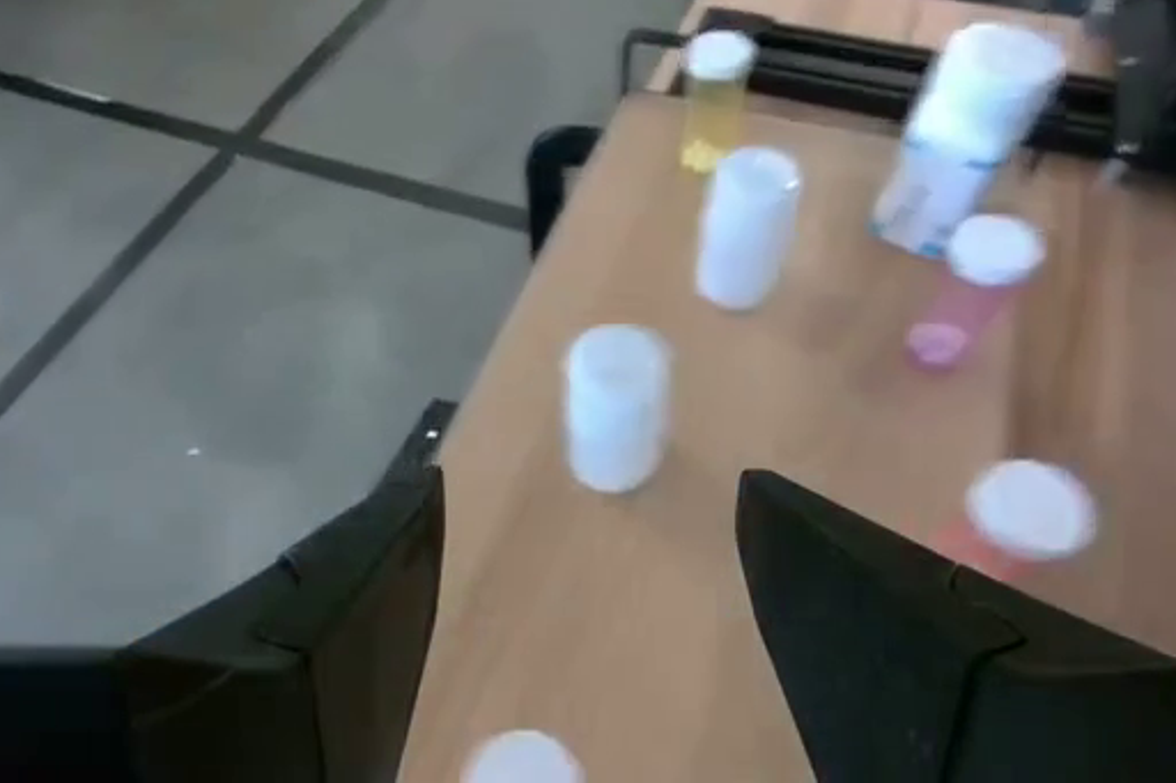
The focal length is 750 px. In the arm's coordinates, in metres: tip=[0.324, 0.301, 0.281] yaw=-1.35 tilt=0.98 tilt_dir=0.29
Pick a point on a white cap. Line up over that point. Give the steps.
White cap: pixel (1030, 506)
Spot straight below the gripper: (617, 714)
Offset right in the picture ≈ 0.111 m
Offset up in the picture ≈ 0.037 m
Picture right, in the arm's axes = (cos(yaw), sin(yaw)) = (cos(-1.35), sin(-1.35)) = (0.219, -0.976)
Picture up, in the arm's axes = (-sin(yaw), cos(yaw)) = (0.976, 0.219)
Move = offset right × picture right + offset up × picture up = 0.111 × (0.219, -0.976) + 0.037 × (0.976, 0.219) = (0.060, -0.100) m
Target = tip + move = (0.324, 0.301) + (0.060, -0.100) = (0.384, 0.201) m
Distance to move = √(0.060² + (-0.100)²) = 0.117 m
Lined up to begin with (within 0.02 m)? 0.117 ≥ 0.02, so no
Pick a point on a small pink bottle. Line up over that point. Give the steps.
Small pink bottle: pixel (995, 246)
Spot straight below the gripper: (617, 714)
Offset right in the picture ≈ 0.132 m
Offset up in the picture ≈ 0.127 m
Picture right, in the arm's axes = (cos(yaw), sin(yaw)) = (cos(-1.35), sin(-1.35)) = (0.219, -0.976)
Picture up, in the arm's axes = (-sin(yaw), cos(yaw)) = (0.976, 0.219)
Move = offset right × picture right + offset up × picture up = 0.132 × (0.219, -0.976) + 0.127 × (0.976, 0.219) = (0.153, -0.101) m
Target = tip + move = (0.324, 0.301) + (0.153, -0.101) = (0.477, 0.200) m
Distance to move = √(0.153² + (-0.101)²) = 0.183 m
Lined up to begin with (within 0.02 m)? 0.183 ≥ 0.02, so no
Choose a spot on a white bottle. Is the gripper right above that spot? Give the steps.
White bottle: pixel (995, 79)
Spot straight below the gripper: (617, 714)
Offset right in the picture ≈ 0.144 m
Offset up in the picture ≈ 0.187 m
Picture right, in the arm's axes = (cos(yaw), sin(yaw)) = (cos(-1.35), sin(-1.35)) = (0.219, -0.976)
Picture up, in the arm's axes = (-sin(yaw), cos(yaw)) = (0.976, 0.219)
Move = offset right × picture right + offset up × picture up = 0.144 × (0.219, -0.976) + 0.187 × (0.976, 0.219) = (0.214, -0.100) m
Target = tip + move = (0.324, 0.301) + (0.214, -0.100) = (0.538, 0.201) m
Distance to move = √(0.214² + (-0.100)²) = 0.236 m
Lined up (within 0.02 m)? 0.236 ≥ 0.02, so no
